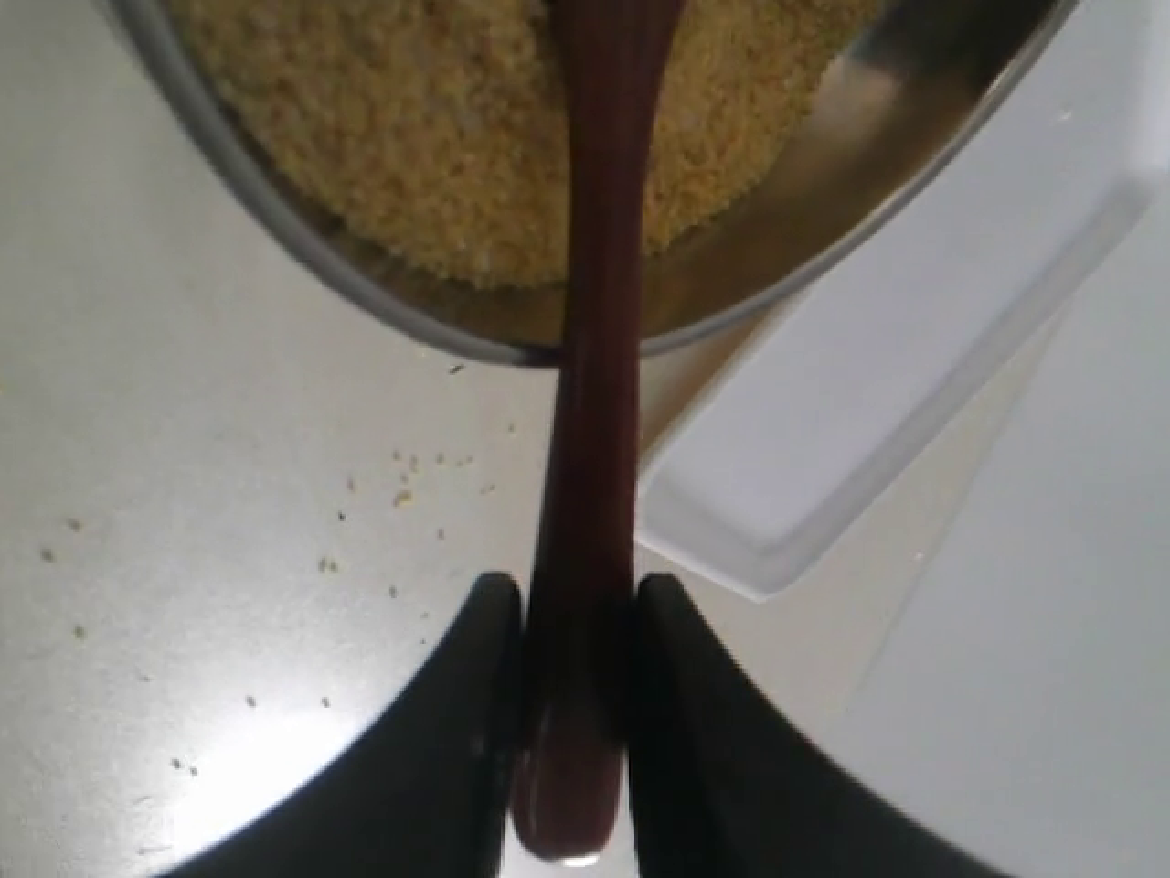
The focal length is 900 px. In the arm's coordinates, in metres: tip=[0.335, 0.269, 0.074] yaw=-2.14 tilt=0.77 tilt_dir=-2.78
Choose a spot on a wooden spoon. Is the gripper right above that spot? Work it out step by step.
Wooden spoon: pixel (615, 41)
Spot straight below the gripper: (304, 322)
Offset right in the image ≈ 0.023 m
Offset up in the image ≈ 0.066 m
Image right, in the arm's axes = (cos(yaw), sin(yaw)) = (cos(-2.14), sin(-2.14)) = (-0.539, -0.842)
Image up, in the arm's axes = (-sin(yaw), cos(yaw)) = (0.842, -0.539)
Move = offset right × image right + offset up × image up = 0.023 × (-0.539, -0.842) + 0.066 × (0.842, -0.539) = (0.043, -0.055) m
Target = tip + move = (0.335, 0.269) + (0.043, -0.055) = (0.378, 0.214) m
Distance to move = √(0.043² + (-0.055)²) = 0.070 m
Lined up (within 0.02 m)? 0.070 ≥ 0.02, so no
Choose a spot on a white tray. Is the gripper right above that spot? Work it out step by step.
White tray: pixel (843, 388)
Spot straight below the gripper: (304, 322)
Offset right in the image ≈ 0.190 m
Offset up in the image ≈ -0.124 m
Image right, in the arm's axes = (cos(yaw), sin(yaw)) = (cos(-2.14), sin(-2.14)) = (-0.539, -0.842)
Image up, in the arm's axes = (-sin(yaw), cos(yaw)) = (0.842, -0.539)
Move = offset right × image right + offset up × image up = 0.190 × (-0.539, -0.842) + (-0.124) × (0.842, -0.539) = (-0.207, -0.093) m
Target = tip + move = (0.335, 0.269) + (-0.207, -0.093) = (0.128, 0.176) m
Distance to move = √((-0.207)² + (-0.093)²) = 0.227 m
Lined up (within 0.02 m)? 0.227 ≥ 0.02, so no
